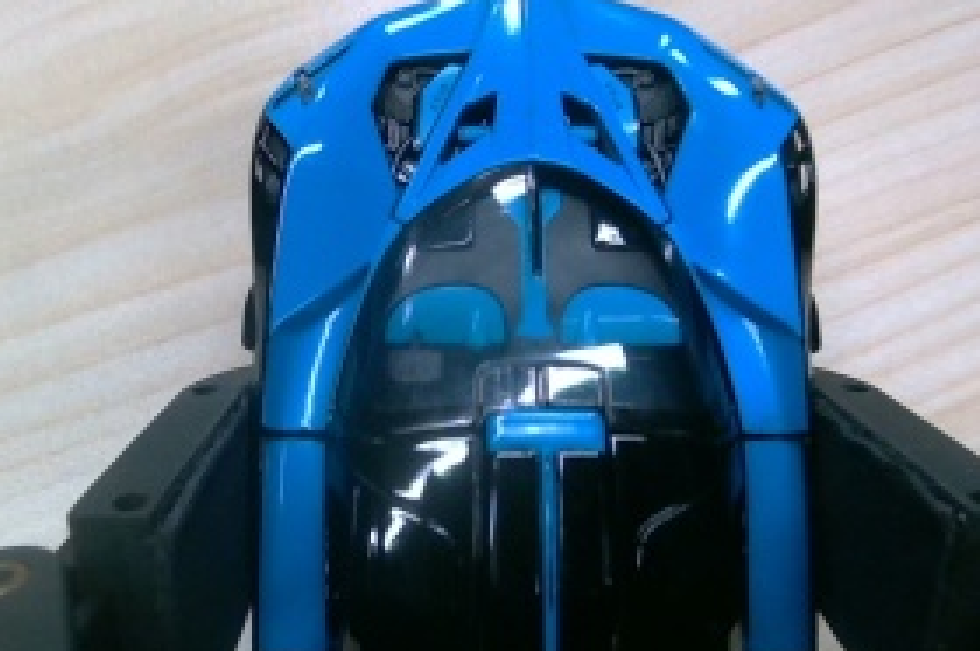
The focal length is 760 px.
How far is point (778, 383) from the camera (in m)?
0.081
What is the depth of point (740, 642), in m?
0.078
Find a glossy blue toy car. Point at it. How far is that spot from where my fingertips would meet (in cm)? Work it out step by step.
Where the fingertips would meet: at (513, 415), depth ≈ 11.4 cm
Glossy blue toy car: at (533, 330), depth ≈ 8.3 cm
Forward = object depth − fingertip depth = 8.3 − 11.4 = -3.1 cm
Right of the fingertips ≈ 0.0 cm
Down from the fingertips ≈ -1.1 cm
Straight-line distance = √(forward² + right² + down²) = √((-3.1)² + 0.0² + (-1.1)²) = 3.3 cm
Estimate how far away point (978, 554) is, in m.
0.062
